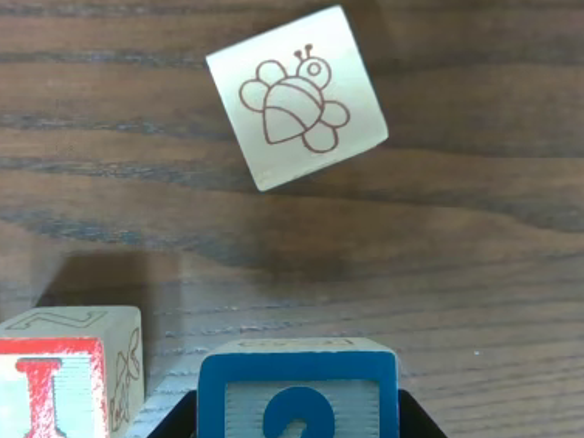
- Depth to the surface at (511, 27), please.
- 0.136 metres
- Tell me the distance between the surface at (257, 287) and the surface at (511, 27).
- 0.098 metres
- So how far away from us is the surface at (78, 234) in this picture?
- 0.135 metres
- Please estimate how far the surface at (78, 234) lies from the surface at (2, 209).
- 0.021 metres
